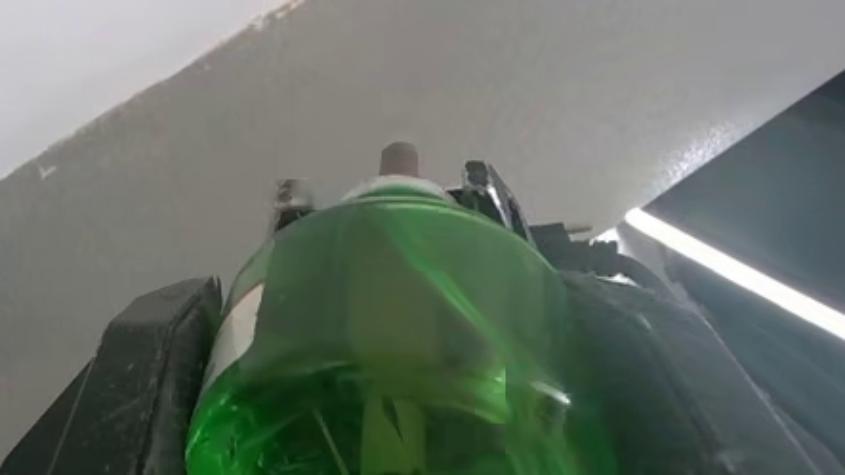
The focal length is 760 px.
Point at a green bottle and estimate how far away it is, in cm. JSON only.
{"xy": [401, 460], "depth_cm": 6.9}
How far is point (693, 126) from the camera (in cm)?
81.2
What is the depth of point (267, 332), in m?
0.073
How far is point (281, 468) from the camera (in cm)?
7.1
